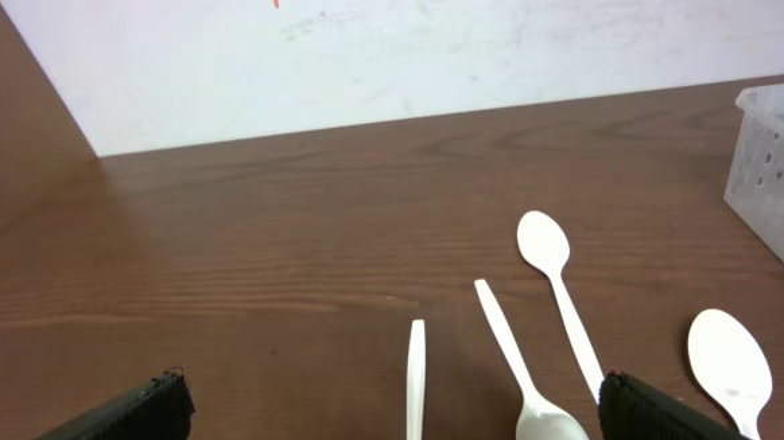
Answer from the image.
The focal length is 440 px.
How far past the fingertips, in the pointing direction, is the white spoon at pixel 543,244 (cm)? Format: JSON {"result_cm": 24.2}
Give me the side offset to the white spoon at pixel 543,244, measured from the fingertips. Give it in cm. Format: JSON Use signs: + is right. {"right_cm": 12.3}
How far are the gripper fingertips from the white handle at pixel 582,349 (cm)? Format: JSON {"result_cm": 22.0}
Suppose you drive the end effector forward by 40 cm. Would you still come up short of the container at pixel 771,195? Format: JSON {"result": false}
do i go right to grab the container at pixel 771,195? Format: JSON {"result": true}
